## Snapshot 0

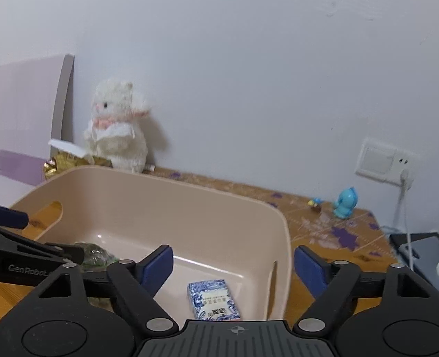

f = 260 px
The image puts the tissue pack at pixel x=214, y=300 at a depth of 27.4 cm.
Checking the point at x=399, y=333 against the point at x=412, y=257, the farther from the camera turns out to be the point at x=412, y=257.
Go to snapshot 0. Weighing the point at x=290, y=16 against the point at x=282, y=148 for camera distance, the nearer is the point at x=290, y=16.
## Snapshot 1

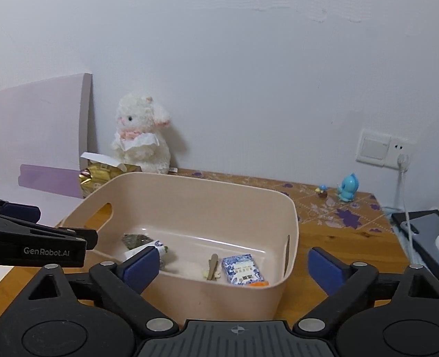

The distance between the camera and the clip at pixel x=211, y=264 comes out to 40.2 cm.
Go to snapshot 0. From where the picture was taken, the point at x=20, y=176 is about 64.7 cm away.
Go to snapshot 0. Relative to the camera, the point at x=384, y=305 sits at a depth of 5.6 cm.
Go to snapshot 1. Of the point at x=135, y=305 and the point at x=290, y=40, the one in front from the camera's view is the point at x=135, y=305.
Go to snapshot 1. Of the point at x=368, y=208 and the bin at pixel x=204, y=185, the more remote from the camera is the point at x=368, y=208.
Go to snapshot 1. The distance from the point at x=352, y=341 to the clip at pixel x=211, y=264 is 37.3 cm.
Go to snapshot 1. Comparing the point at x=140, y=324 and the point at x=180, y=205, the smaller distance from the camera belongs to the point at x=140, y=324.
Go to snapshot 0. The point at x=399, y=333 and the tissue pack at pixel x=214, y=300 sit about 25.8 cm from each other.
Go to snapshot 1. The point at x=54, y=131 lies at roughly 70.6 cm from the camera.
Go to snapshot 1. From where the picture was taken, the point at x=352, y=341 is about 4.5 cm away.
